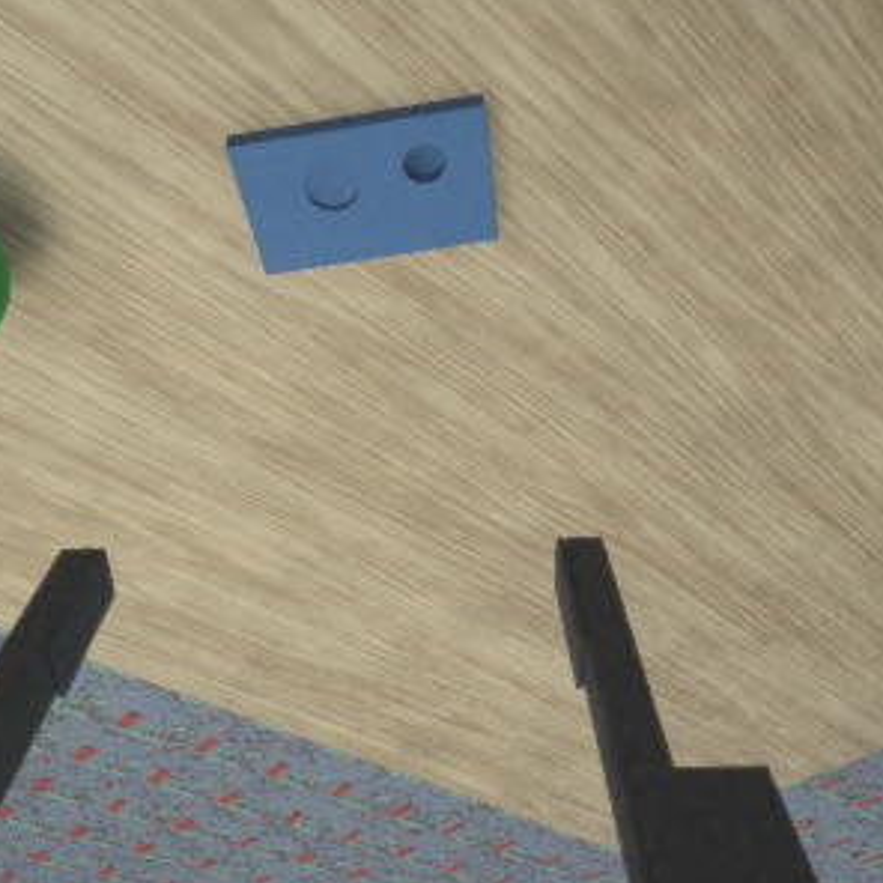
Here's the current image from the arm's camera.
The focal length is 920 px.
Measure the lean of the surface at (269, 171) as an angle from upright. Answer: About 90°
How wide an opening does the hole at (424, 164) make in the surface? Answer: About 1.4 cm
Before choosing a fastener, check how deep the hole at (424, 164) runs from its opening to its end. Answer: About 0.7 cm
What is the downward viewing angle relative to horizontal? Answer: About 44°
